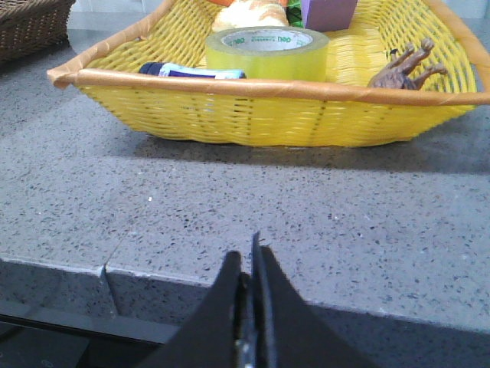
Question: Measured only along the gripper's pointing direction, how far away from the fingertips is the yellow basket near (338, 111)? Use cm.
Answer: 14.4 cm

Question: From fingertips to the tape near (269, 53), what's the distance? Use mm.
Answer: 227 mm

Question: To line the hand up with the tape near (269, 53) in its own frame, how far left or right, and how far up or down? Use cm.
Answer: Right 1.7 cm, then up 5.6 cm

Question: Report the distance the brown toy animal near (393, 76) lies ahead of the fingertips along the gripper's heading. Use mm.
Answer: 187 mm

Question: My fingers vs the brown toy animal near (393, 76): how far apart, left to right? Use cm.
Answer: Right 10.6 cm

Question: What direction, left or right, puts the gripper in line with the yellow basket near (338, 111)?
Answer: Right

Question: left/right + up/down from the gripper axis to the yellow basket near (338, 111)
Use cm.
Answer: Right 5.7 cm, then up 2.4 cm

